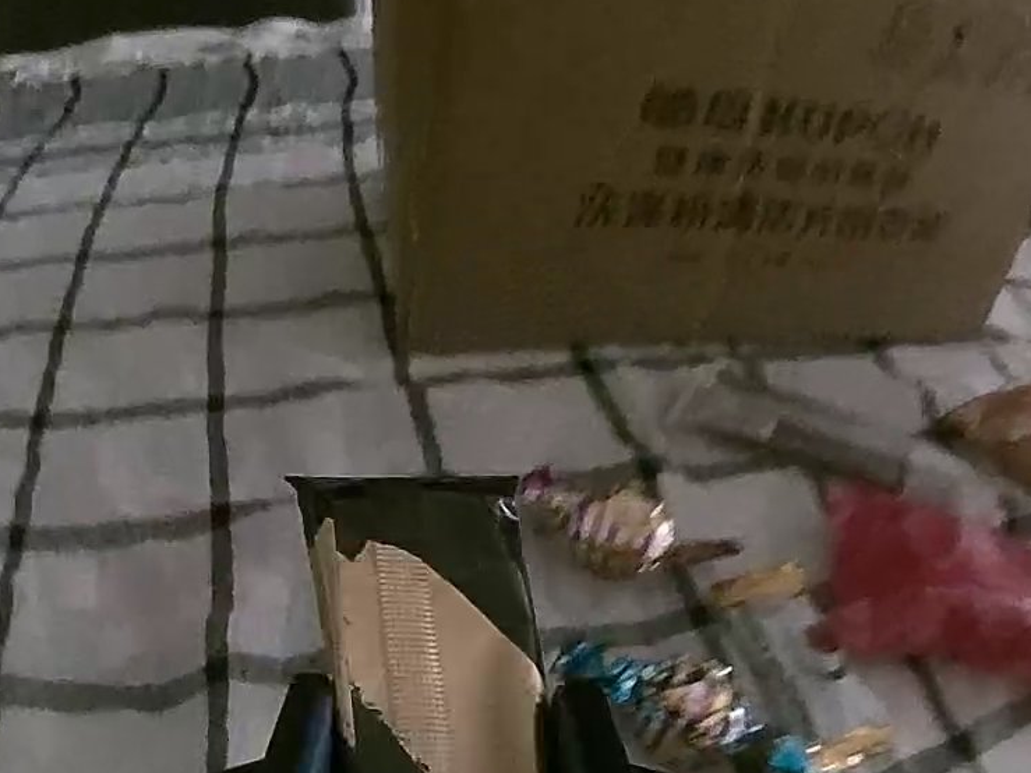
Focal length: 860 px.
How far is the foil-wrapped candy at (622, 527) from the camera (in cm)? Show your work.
True size ≈ 2.4 cm
Edges: (594, 571), (647, 488)
Size in pixels = sqrt((647 - 594)^2 + (571 - 488)^2) = 98 px
Distance from the camera = focal length * true size / size in pixels = 860 * 2.4 / 98 = 21.1 cm
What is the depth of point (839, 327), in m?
0.281
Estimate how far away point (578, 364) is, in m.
0.274
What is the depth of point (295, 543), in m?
0.217
